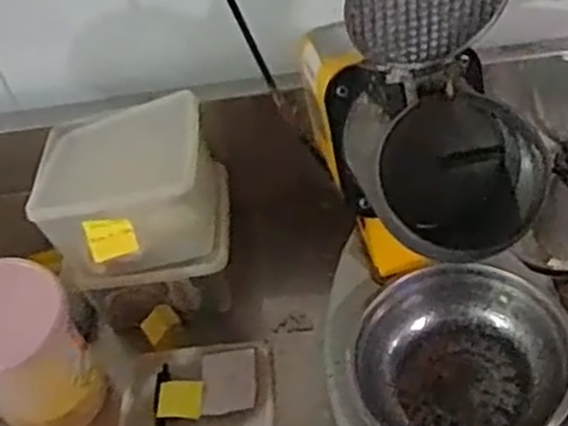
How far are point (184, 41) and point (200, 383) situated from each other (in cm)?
32.9

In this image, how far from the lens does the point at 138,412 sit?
0.726 metres

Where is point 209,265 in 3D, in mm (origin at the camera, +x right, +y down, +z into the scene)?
(-65, 50, 726)

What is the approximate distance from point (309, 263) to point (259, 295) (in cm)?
7.4

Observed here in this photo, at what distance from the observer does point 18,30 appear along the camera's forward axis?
76.7cm

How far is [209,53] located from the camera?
77.3 cm

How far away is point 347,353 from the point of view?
0.678 metres

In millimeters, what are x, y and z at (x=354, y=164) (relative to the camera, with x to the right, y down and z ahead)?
(56, -37, 584)

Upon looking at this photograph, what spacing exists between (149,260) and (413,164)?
11.14 inches

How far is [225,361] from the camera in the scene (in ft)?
2.441

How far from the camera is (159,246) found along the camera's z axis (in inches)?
28.27

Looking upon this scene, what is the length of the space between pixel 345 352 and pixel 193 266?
160 mm

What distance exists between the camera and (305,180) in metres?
0.928

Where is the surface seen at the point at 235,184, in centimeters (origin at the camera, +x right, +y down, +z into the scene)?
(-5.1, -3.2, 90.2)

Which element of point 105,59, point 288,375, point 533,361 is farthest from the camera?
point 288,375

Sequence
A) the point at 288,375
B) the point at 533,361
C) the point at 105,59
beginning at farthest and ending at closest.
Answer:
the point at 288,375 > the point at 105,59 > the point at 533,361

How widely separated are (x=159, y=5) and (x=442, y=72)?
347mm

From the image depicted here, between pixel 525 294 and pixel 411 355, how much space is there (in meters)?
0.124

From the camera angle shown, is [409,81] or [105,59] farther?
[105,59]

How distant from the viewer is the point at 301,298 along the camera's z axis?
3.135 feet

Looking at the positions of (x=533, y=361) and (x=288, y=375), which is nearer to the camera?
(x=533, y=361)

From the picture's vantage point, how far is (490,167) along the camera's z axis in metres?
0.558
